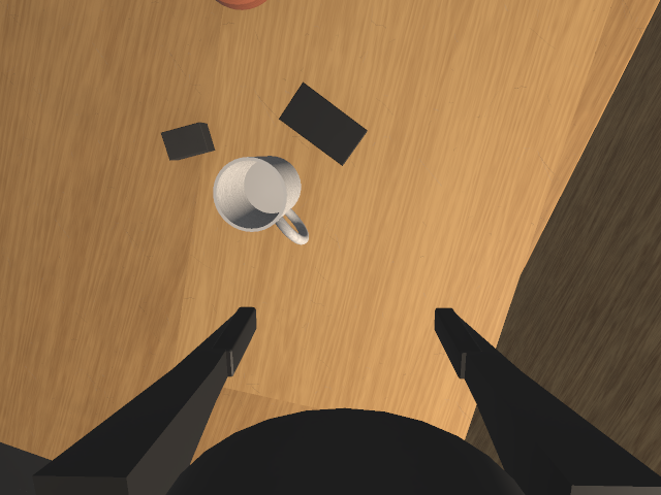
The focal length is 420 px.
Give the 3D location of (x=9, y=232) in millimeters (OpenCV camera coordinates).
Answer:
(-392, -18, 508)

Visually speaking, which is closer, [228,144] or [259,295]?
[228,144]

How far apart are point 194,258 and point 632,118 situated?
835 millimetres

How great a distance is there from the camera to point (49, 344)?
0.540m

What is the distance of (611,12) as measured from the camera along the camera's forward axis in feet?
1.374

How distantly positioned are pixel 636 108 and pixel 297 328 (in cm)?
77.1

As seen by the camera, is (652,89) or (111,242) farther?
(652,89)

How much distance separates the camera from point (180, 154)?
0.450 meters

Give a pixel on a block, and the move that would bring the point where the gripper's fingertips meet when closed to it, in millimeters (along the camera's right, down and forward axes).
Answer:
[188, 141], offset (-158, -140, 296)

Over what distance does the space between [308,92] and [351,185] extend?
0.119 meters

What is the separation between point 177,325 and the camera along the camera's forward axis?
524mm

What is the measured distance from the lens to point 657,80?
2.493 feet

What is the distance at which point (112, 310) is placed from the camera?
0.524m

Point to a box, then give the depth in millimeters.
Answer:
(322,124), 397 millimeters

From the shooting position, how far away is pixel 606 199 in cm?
77.7

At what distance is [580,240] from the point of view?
31.79 inches

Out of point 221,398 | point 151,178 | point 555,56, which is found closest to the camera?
point 555,56

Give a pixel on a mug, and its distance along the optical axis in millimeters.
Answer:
(259, 195), 476 millimeters

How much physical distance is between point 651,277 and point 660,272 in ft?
0.051

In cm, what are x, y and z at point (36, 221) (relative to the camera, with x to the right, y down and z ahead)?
(-35.6, -3.2, 50.3)
